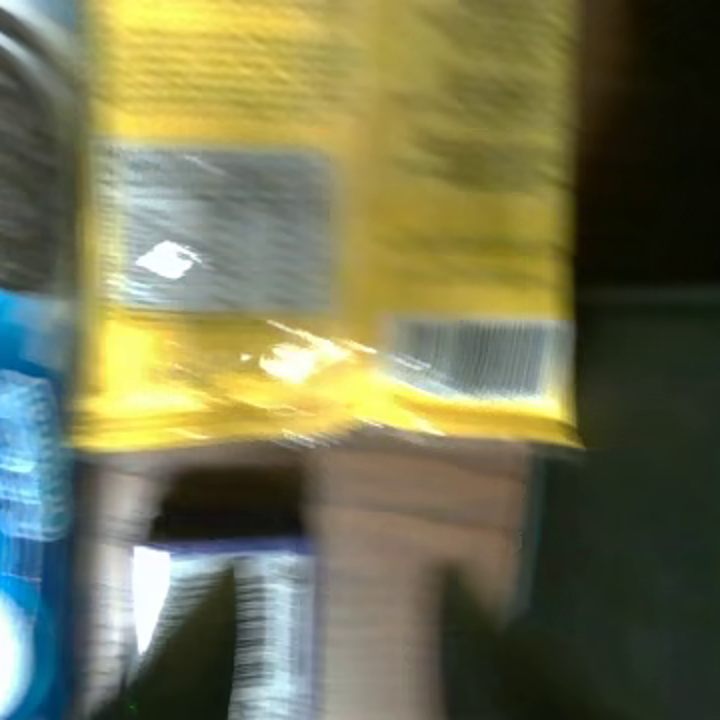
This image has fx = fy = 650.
In the end effector frame, what up/down move lines me up with the yellow foil snack packet @ (327, 213)? Roughly is fine.

Up 42 millimetres

What distance along the pointing axis separates the jaws from the yellow foil snack packet @ (327, 213)? Roughly is fine.

About 56 millimetres

